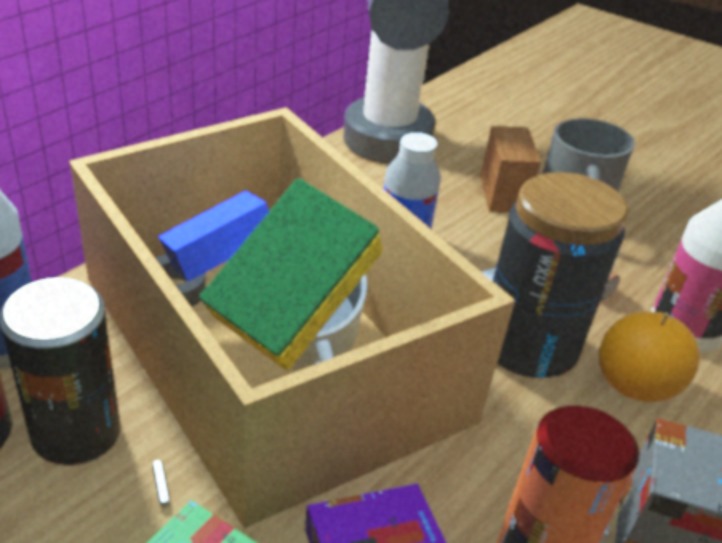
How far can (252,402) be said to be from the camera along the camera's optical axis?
1.551ft

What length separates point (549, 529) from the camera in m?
0.471

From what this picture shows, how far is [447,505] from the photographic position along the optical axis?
577 millimetres

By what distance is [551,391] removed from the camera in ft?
2.217

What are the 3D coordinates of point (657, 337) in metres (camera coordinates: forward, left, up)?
(0.642, -0.213, -0.049)

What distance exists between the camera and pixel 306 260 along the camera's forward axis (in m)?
0.545

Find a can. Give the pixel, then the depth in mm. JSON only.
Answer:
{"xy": [63, 370], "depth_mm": 508}

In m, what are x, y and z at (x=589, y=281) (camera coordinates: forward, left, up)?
(0.623, -0.161, -0.008)

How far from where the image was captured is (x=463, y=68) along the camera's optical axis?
1136 mm

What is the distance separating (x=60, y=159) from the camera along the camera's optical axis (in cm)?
112.2

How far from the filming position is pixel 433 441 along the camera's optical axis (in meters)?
0.617
